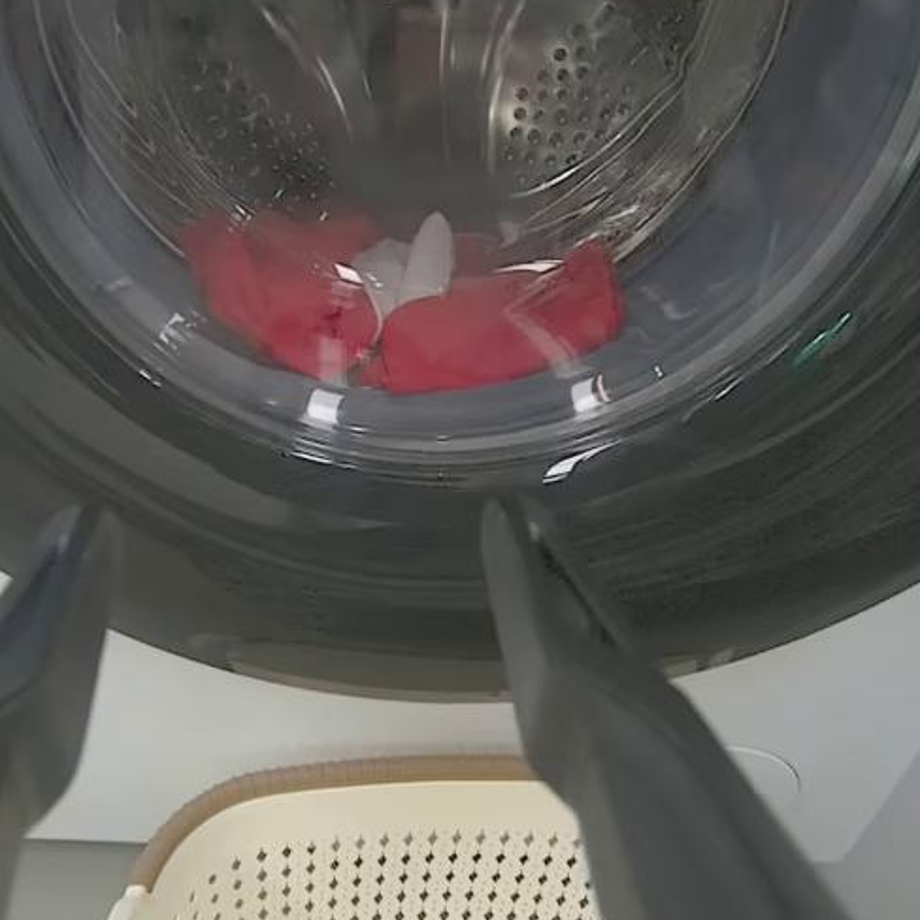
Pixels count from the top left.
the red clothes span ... 4.2in.
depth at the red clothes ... 15.2in.
